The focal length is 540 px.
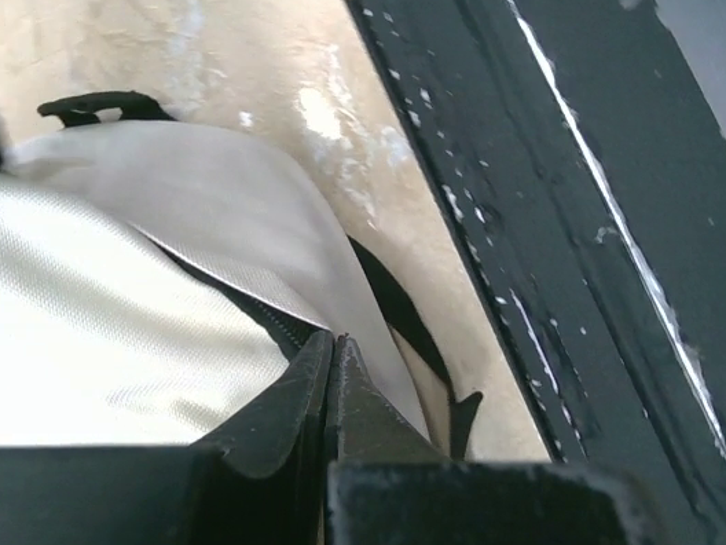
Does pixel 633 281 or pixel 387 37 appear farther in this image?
pixel 387 37

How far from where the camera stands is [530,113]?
23.2cm

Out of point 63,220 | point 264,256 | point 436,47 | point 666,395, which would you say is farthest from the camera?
point 436,47

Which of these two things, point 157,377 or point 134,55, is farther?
point 134,55

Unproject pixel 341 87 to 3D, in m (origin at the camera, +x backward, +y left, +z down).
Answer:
(-0.261, 0.010, -0.091)

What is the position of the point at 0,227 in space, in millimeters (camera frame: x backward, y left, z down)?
(-144, 98, -12)

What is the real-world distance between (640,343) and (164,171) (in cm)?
20.2

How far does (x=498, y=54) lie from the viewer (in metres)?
0.235

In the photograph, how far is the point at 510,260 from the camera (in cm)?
23.7

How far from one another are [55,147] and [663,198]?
0.815 ft

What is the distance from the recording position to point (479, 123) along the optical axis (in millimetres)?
239

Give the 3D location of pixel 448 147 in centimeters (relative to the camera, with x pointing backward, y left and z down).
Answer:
(-24.4, -3.9, -5.7)

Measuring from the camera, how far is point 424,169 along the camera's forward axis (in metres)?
0.249

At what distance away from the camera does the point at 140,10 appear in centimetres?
29.4

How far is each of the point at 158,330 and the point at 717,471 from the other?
217 mm

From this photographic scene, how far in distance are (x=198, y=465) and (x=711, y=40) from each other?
252 mm

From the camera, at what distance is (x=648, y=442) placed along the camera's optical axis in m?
0.221

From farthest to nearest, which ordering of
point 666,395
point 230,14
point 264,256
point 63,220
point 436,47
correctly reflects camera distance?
point 230,14
point 436,47
point 666,395
point 264,256
point 63,220

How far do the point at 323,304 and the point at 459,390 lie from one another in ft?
0.318

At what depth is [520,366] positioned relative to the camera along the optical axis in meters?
0.237

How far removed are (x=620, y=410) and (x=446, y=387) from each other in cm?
7.4

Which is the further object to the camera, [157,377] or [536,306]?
[536,306]

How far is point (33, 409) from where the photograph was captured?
158 mm
